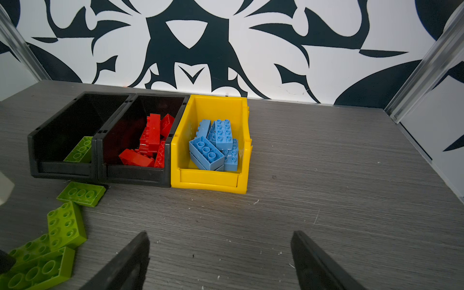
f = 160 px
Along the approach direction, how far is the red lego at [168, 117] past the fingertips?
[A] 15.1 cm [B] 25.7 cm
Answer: B
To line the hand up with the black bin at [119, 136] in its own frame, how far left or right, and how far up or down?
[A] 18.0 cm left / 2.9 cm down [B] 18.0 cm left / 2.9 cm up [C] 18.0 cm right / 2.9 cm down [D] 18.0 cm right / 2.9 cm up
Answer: A
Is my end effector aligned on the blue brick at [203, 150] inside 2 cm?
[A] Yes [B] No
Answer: B
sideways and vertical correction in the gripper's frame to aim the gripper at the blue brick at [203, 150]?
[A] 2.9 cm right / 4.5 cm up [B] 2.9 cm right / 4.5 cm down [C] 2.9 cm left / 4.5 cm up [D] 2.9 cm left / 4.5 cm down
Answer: D
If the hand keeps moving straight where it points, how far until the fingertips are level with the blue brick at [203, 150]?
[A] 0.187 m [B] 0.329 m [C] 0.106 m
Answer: A
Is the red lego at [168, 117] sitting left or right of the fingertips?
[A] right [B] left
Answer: B
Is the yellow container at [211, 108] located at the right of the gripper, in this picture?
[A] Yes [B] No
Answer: B
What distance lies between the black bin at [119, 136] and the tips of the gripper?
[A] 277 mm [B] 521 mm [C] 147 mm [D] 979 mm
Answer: A
